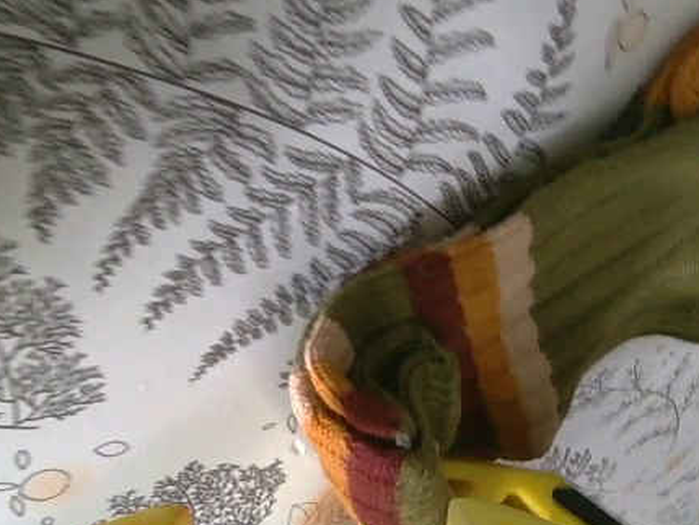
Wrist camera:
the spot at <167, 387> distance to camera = 5in
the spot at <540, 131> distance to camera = 5in
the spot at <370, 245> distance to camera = 5in
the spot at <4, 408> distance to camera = 4in
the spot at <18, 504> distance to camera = 4in
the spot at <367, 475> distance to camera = 4in
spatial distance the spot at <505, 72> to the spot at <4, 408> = 4in
